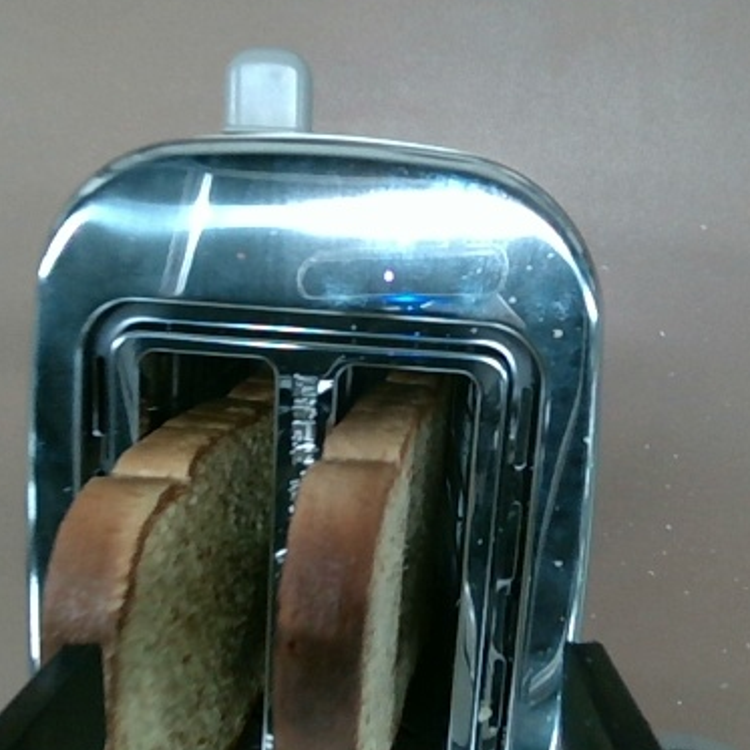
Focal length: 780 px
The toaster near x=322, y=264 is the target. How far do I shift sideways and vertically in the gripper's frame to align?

0.5 centimetres left / 8.4 centimetres up

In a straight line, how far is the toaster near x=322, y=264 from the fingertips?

roughly 9.2 centimetres

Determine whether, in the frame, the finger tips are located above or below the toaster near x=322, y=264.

below

